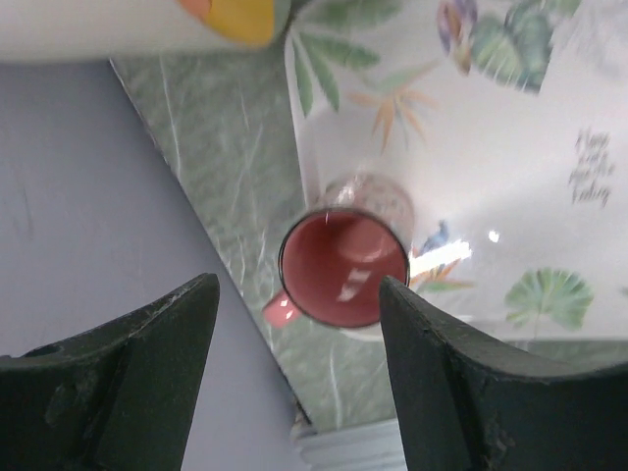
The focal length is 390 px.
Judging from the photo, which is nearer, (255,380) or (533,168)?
(533,168)

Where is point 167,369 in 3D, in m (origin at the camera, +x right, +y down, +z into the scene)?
(-0.038, 0.034, 0.100)

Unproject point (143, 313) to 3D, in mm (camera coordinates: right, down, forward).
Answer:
(-45, 20, 102)

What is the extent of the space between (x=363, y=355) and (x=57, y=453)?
376 millimetres

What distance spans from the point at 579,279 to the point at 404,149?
0.623ft

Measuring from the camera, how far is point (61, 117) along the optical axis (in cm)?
31.6

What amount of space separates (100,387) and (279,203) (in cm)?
31.4

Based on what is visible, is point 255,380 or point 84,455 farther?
point 255,380

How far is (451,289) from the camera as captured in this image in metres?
0.361

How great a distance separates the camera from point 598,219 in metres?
0.313

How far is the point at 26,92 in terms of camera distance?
0.965ft

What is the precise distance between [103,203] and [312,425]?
349mm

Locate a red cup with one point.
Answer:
(343, 267)

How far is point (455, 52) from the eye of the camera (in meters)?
0.298

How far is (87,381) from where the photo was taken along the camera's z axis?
6.6 centimetres

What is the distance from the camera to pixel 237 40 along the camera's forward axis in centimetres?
20.1

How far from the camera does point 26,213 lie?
26.2cm

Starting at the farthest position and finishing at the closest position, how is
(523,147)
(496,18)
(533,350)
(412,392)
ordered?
(533,350)
(523,147)
(496,18)
(412,392)
